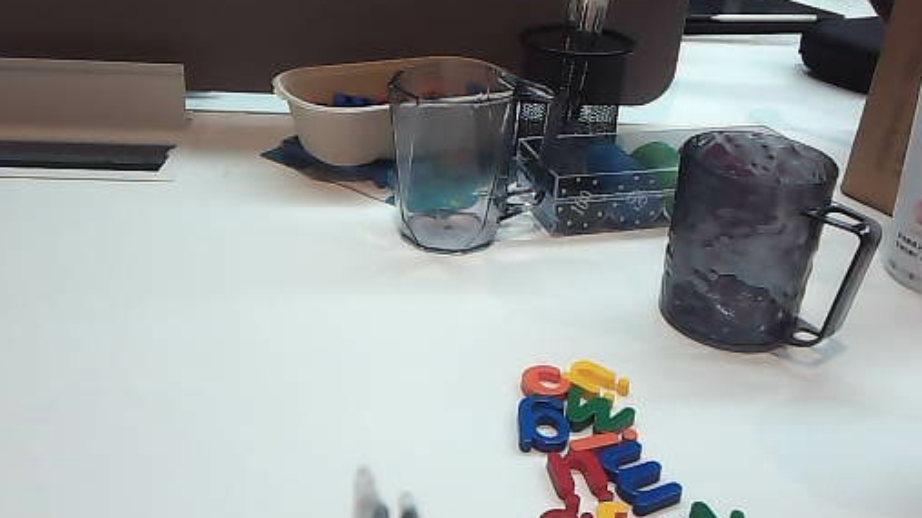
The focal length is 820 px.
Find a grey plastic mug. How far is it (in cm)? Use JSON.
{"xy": [750, 240], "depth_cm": 41.9}
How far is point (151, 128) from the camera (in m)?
0.685
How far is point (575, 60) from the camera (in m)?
0.629
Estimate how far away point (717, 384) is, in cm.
41.4
